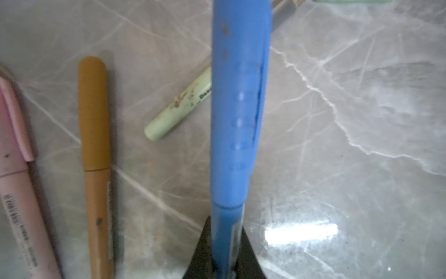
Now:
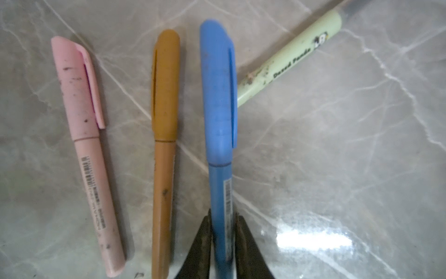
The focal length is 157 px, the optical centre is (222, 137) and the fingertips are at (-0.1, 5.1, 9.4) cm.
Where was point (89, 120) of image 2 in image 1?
[11, 155]
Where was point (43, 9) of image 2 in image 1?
out of view
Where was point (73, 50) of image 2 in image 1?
out of view
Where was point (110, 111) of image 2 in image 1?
[39, 142]
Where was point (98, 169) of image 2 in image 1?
[25, 205]
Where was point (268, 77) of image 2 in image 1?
[194, 99]
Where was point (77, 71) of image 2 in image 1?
out of view
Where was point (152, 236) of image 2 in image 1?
[90, 268]
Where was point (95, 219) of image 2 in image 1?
[25, 258]
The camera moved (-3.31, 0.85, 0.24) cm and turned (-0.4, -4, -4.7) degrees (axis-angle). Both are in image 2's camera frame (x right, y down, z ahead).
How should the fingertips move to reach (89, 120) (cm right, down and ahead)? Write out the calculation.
Same point in image 1: (11, 155)
Lens distortion: small
Corrected for the turn = (11, 155) rotated by (0.4, 4, 4.7) degrees = (39, 137)
Disparity in x = 39 - 89 = -50 px
Pixels from centre = 39 - 222 = -183 px
Depth = (focal length * move right - pixels from centre * move ahead) / disparity = (157 * (-3.31) - (-183) * 0.24) / (-50) = (-519.67 - (-43.92)) / (-50) = -475.75 / (-50) = 9.5 cm
Right of the camera = (x - centre x) * depth / focal length = (89 - 222) * 9.5 / 157 = -8.0 cm
Down from the camera = (y - centre y) * depth / focal length = (120 - 137) * 9.5 / 157 = -1.0 cm
From the fingertips = (right, down, depth) - fingertips = (-8.0, -1.0, 9.5) - (-0.1, 5.1, 9.4) = (-7.9, -6.1, 0.1) cm
Between the fingers? no
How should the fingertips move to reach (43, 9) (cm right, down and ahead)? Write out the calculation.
Same point in image 1: out of view, so can't triangulate
Depth by eye ≈ 10.4 cm
Right of the camera ≈ -11.9 cm
Down from the camera ≈ -8.0 cm
From the fingertips = (right, down, depth) - fingertips = (-11.9, -8.0, 10.4) - (-0.1, 5.1, 9.4) = (-11.8, -13.1, 1.0) cm
Between the fingers? no
